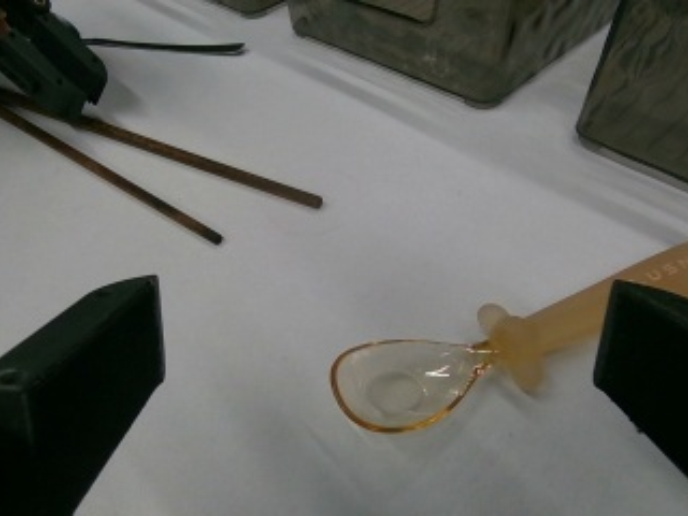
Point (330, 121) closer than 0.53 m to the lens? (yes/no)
yes

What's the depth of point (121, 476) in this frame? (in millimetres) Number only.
127

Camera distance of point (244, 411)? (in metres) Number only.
0.136

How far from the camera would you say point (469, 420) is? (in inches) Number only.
5.1

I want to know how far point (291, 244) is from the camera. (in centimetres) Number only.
17.8

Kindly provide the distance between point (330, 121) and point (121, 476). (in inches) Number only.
6.7

